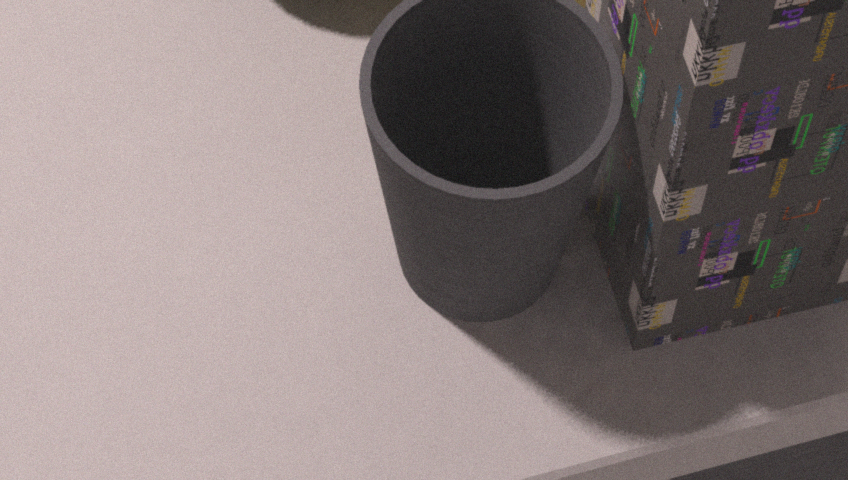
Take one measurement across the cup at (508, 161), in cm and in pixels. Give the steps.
True span: about 5.9 cm
Opposite edges: (375, 161), (601, 161)
Span in the image = 601 - 375 = 226 px
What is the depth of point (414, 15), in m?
0.567
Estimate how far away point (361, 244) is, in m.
0.636
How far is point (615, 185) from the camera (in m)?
0.594
